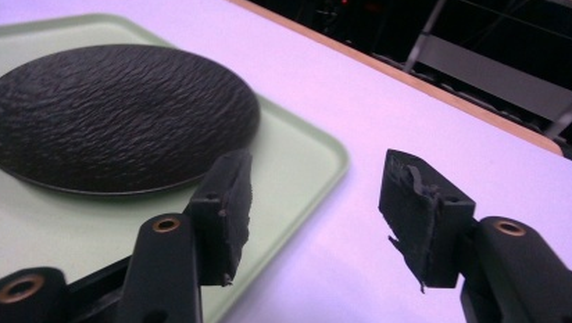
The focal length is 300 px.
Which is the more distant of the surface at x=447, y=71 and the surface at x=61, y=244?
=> The surface at x=447, y=71.
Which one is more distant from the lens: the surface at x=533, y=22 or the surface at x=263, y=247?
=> The surface at x=533, y=22.
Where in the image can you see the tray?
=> x=299, y=160
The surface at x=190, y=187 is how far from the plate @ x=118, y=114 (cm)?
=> 9.4 centimetres.
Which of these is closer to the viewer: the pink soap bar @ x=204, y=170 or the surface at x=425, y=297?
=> I can't answer that: there isn't a pink soap bar in the photo.
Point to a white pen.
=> This image doesn't seem to have a white pen in it.
